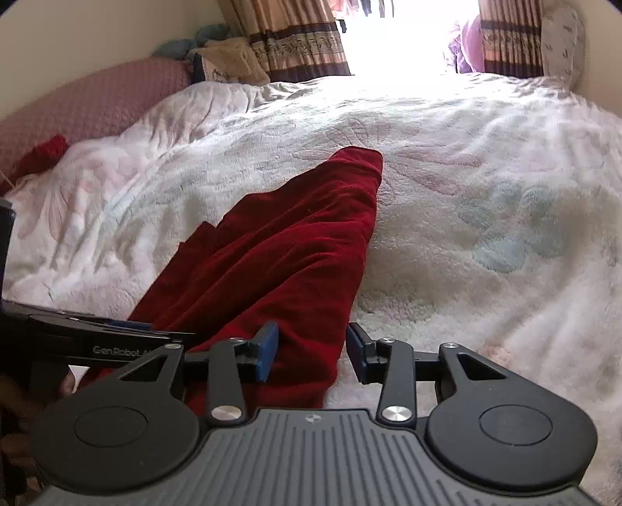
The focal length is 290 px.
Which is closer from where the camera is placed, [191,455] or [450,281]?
[191,455]

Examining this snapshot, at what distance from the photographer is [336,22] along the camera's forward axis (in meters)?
1.338

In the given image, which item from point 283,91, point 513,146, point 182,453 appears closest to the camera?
point 182,453

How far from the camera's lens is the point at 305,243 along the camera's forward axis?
0.218m

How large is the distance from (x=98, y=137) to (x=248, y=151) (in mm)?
760

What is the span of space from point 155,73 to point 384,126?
1.367 m

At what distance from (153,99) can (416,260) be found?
1412 mm

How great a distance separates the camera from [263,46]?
57.25 inches

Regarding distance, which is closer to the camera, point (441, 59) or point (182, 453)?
point (182, 453)

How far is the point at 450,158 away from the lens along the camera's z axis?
1.183 ft

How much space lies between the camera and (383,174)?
352 millimetres

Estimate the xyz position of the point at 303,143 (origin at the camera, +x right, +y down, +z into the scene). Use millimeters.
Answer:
(-8, -231, 529)

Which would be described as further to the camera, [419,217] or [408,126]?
[408,126]

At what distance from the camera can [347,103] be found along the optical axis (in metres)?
0.725

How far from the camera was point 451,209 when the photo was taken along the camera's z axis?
27.5cm

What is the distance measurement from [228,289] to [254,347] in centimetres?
12.6

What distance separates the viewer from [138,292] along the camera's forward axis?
11.40 inches

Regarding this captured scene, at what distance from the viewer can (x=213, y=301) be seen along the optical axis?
0.212m

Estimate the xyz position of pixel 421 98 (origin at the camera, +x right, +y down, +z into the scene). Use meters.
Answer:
(0.315, -0.455, 0.664)

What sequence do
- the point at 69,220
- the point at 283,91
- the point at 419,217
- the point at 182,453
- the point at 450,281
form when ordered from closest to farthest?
the point at 182,453 → the point at 450,281 → the point at 419,217 → the point at 69,220 → the point at 283,91

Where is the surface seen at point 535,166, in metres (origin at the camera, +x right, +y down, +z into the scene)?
(0.324, -0.138, 0.301)

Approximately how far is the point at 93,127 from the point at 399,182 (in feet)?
3.742

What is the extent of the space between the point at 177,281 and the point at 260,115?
771 millimetres
